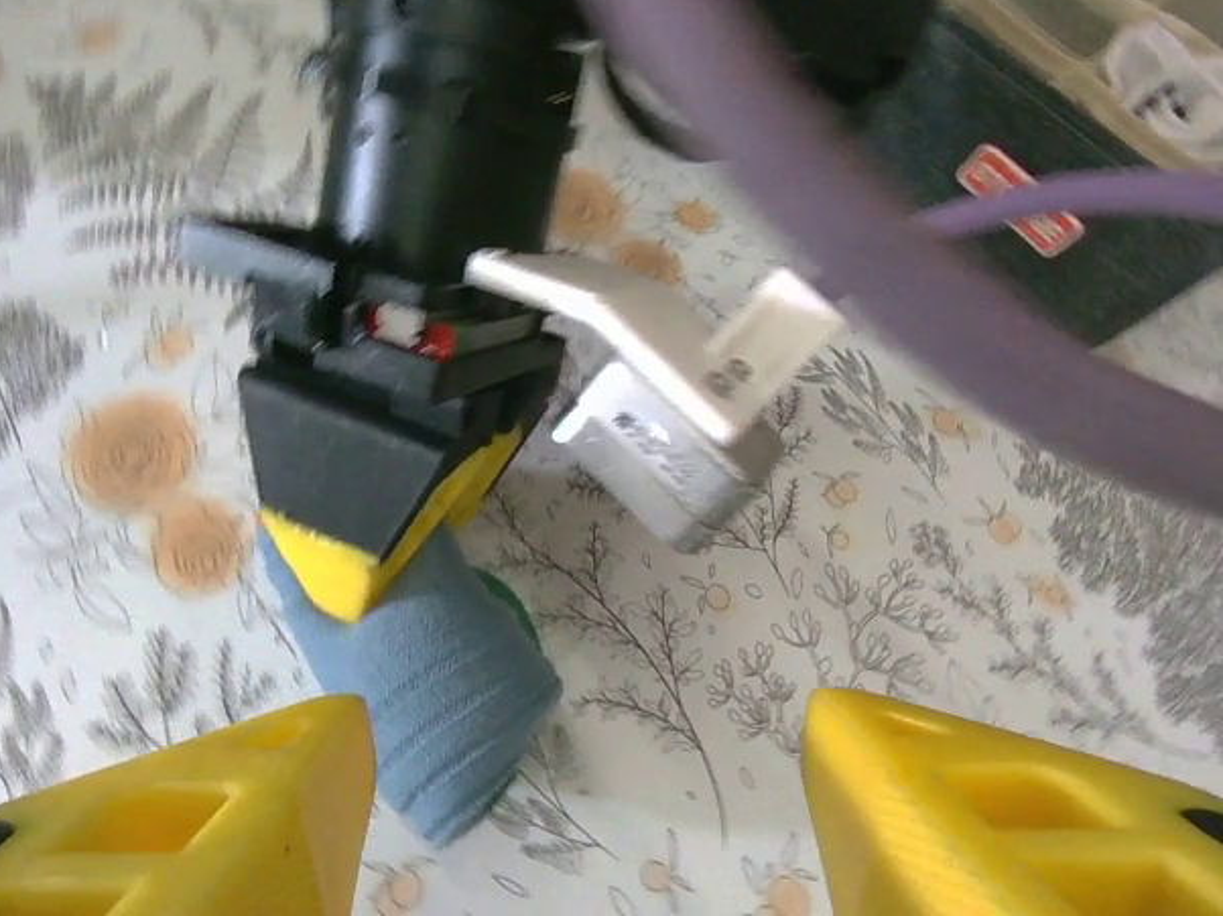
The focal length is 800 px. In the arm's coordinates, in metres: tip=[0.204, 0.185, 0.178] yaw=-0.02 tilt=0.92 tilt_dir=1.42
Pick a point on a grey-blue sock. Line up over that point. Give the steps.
Grey-blue sock: at (458, 687)
Where the gripper would land: (506, 784)
Gap right in the picture ≈ -0.013 m
Gap up in the picture ≈ 0.022 m
Picture right, in the arm's axes = (cos(yaw), sin(yaw)) = (cos(-0.02), sin(-0.02)) = (1.000, -0.020)
Picture up, in the arm's axes = (-sin(yaw), cos(yaw)) = (0.020, 1.000)
Move = gap right · picture right + gap up · picture up = -0.013 · (1.000, -0.020) + 0.022 · (0.020, 1.000) = (-0.013, 0.022) m
Goal = tip + move = (0.204, 0.185) + (-0.013, 0.022) = (0.191, 0.207) m
Length of the move = √((-0.013)² + 0.022²) = 0.026 m
Already lined up (within 0.02 m)? 0.026 ≥ 0.02, so no
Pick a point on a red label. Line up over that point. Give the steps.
Red label: at (990, 173)
Where the gripper would land: (506, 784)
Gap right in the picture ≈ 0.168 m
Gap up in the picture ≈ 0.200 m
Picture right, in the arm's axes = (cos(yaw), sin(yaw)) = (cos(-0.02), sin(-0.02)) = (1.000, -0.020)
Picture up, in the arm's axes = (-sin(yaw), cos(yaw)) = (0.020, 1.000)
Move = gap right · picture right + gap up · picture up = 0.168 · (1.000, -0.020) + 0.200 · (0.020, 1.000) = (0.172, 0.197) m
Goal = tip + move = (0.204, 0.185) + (0.172, 0.197) = (0.376, 0.382) m
Length of the move = √(0.172² + 0.197²) = 0.262 m
Already lined up (within 0.02 m)? 0.262 ≥ 0.02, so no
